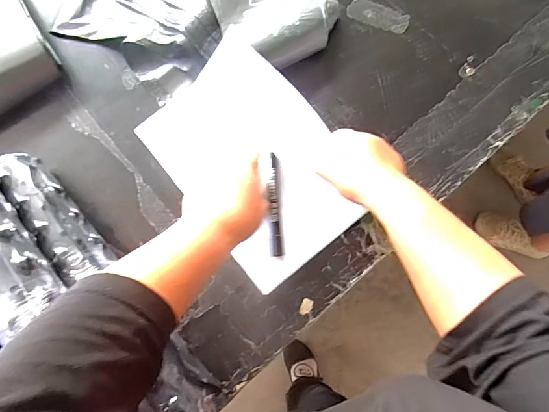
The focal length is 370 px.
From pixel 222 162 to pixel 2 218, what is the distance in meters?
0.26

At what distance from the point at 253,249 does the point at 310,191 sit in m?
0.11

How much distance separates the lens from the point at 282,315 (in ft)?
1.55

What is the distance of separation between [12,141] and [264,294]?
414mm

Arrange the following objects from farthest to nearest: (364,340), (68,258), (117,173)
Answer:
(364,340) → (117,173) → (68,258)

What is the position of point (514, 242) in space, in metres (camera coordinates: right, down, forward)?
(0.997, 0.153, 1.544)

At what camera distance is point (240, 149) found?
1.699 ft

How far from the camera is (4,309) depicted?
358 mm

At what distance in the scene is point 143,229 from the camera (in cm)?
49.8

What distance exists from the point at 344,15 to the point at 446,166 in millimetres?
291

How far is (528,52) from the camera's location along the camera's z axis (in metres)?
0.59

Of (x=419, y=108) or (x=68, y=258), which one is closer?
(x=68, y=258)

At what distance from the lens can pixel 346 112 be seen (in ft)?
1.82

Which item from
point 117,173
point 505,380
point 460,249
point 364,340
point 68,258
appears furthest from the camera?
point 364,340

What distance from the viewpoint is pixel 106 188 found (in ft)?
1.68

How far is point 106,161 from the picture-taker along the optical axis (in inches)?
20.62

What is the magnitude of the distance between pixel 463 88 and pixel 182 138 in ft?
1.42

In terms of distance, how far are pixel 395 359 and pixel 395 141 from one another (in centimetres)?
91.8

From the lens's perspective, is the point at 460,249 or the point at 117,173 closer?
the point at 460,249

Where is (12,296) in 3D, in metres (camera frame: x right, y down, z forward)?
(-0.255, 0.087, 0.360)

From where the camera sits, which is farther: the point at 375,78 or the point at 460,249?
the point at 375,78

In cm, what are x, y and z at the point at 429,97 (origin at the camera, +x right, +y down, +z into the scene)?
(23.7, -16.6, 56.7)

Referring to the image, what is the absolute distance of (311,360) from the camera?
128.7cm
